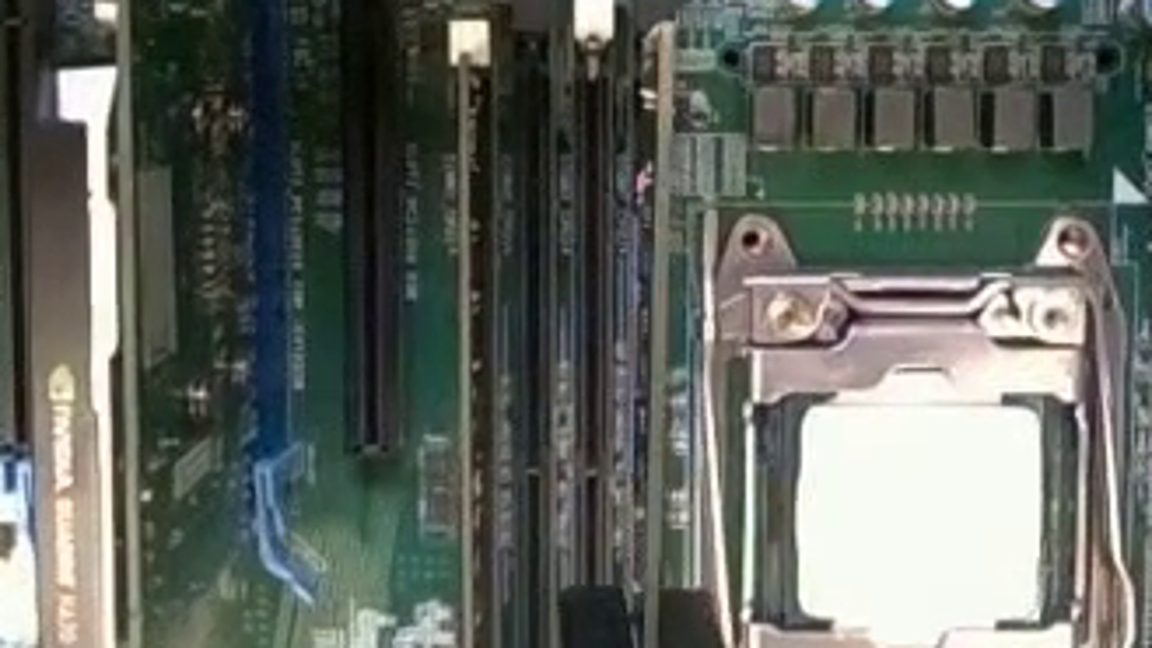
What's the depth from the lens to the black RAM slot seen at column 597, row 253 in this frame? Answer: It's about 24.1 cm away.
